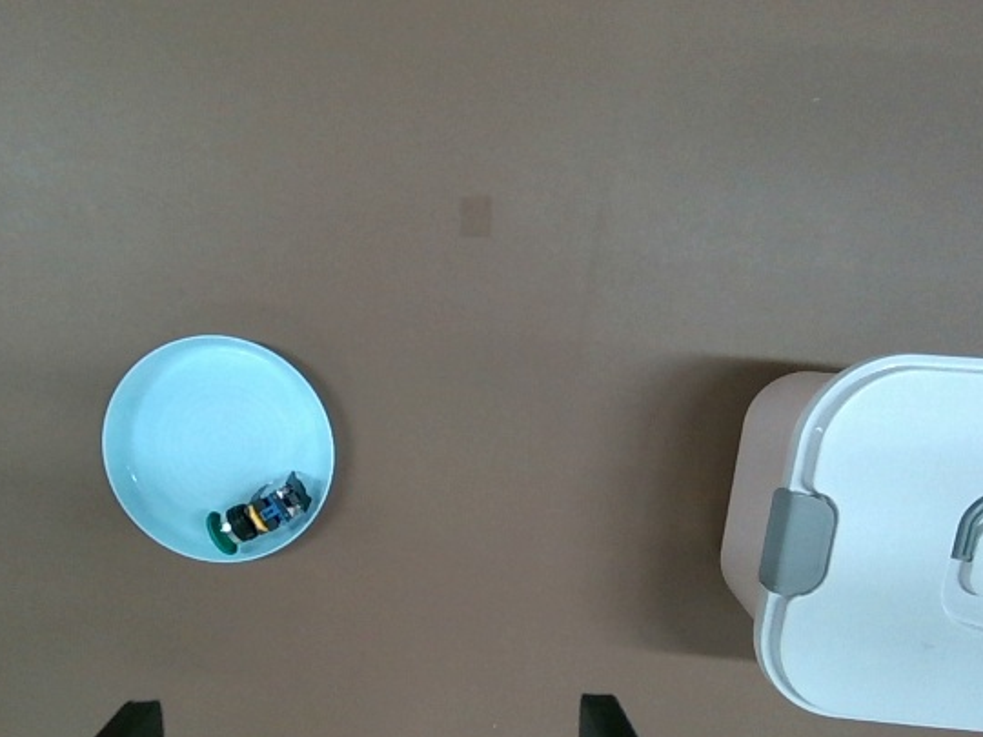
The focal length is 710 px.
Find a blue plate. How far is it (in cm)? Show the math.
Pixel: (215, 417)
Edge pixels: (102, 449), (334, 449)
Apparent span = 334 − 102 = 232 px
Physical span ≈ 18.7 cm
Depth = focal length × physical span ÷ apparent span = 710 × 18.7 ÷ 232 = 57.2 cm
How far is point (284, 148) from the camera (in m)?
0.53
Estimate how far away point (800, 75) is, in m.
0.52
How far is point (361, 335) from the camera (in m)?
0.56
